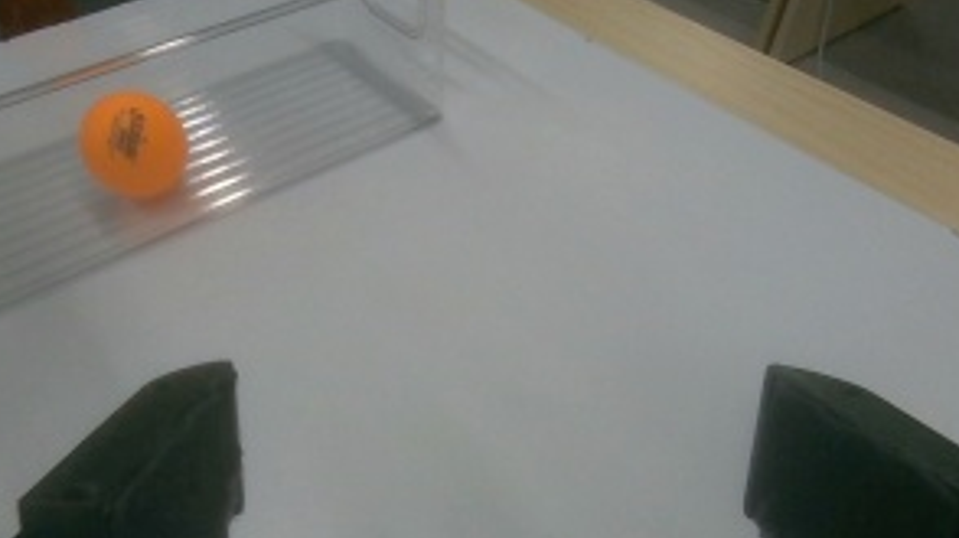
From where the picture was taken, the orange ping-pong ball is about 10.5 inches away.
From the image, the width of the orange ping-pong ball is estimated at 1.6 inches.
